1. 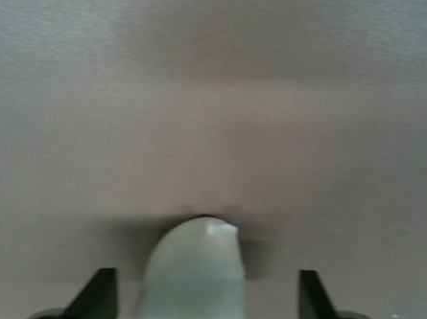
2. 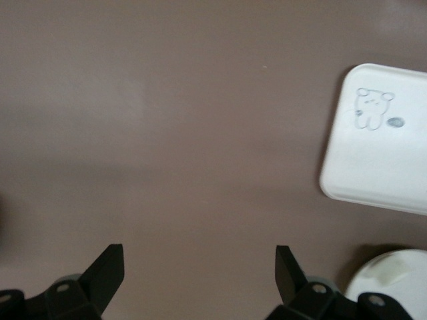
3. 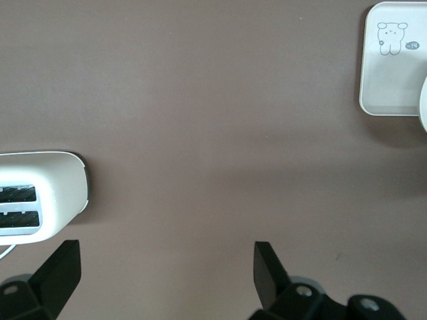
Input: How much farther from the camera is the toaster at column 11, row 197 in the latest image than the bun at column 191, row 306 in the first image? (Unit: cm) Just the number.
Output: 37.3
